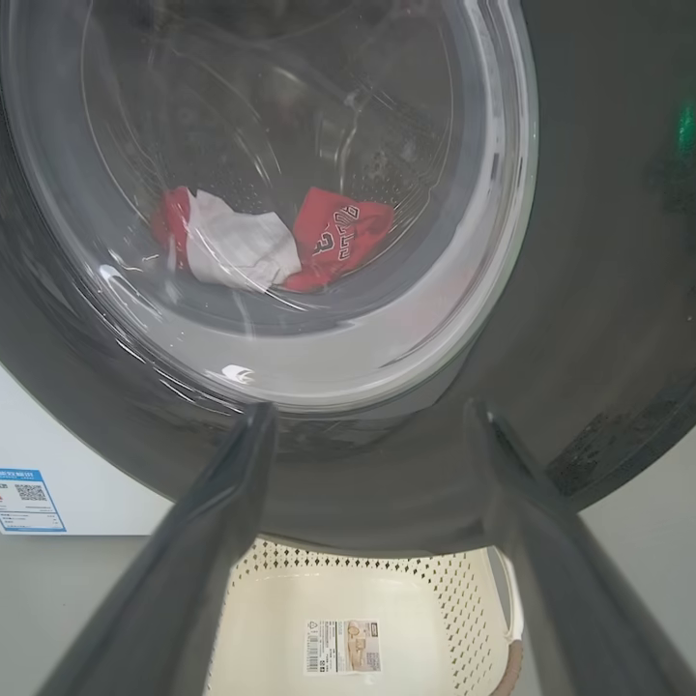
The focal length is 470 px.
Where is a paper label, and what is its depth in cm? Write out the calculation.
Location: (342, 641)
Endpoints: (306, 648), (379, 646)
Size in pixels = √((379 − 306)² + (648 − 646)²) = 73 px
True size ≈ 8.1 cm
Depth = focal length × true size / size in pixels = 470 × 8.1 / 73 = 52.2 cm
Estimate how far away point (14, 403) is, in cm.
42.3
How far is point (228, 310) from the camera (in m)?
0.424
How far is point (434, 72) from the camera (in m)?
0.342
